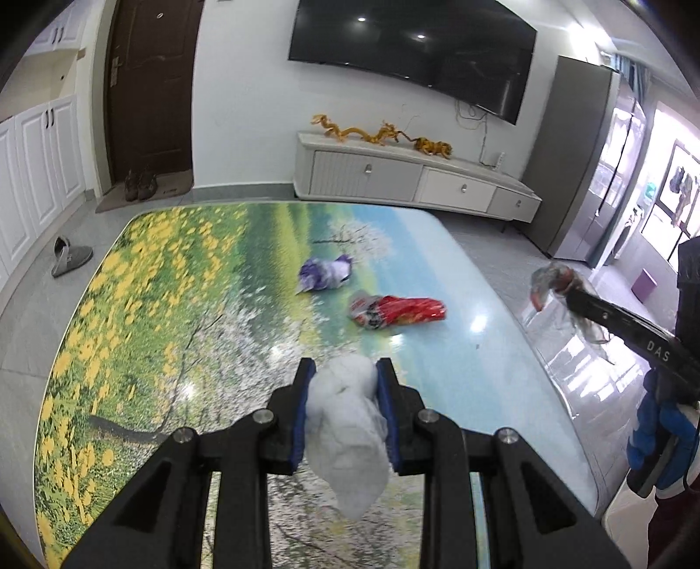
Question: Is the purple-and-white wrapper at pixel <326, 273> further back in the scene than the crumpled white tissue at pixel <347, 429>? Write 1 for yes and 0 for no.
Answer: 1

Question: Camera-to-point at <180, 100> range in centimetres? Leave out the unit.
Answer: 127.2

Question: Depth of the point at <289, 262> minus depth of the table at pixel <153, 306> in centimetres? Leave out the unit.
Answer: 9.0

Question: How long would a straight line from the white TV cabinet at pixel <416, 174> to the red snack wrapper at pixel <398, 312> be in centimetres? Leave out the unit.
Answer: 127.3

Question: So how much further back is the white TV cabinet at pixel <416, 174> than the red snack wrapper at pixel <398, 312>, then in centimetres? Leave out the unit.
Answer: 103.6

Question: What depth would a depth sensor at the camera report for the point at <429, 136> in centimetres? Leave out the unit.
Answer: 141.8

Question: The point at <557, 428> is how far from the camera in centimetres? Leave out the unit.
Answer: 20.5

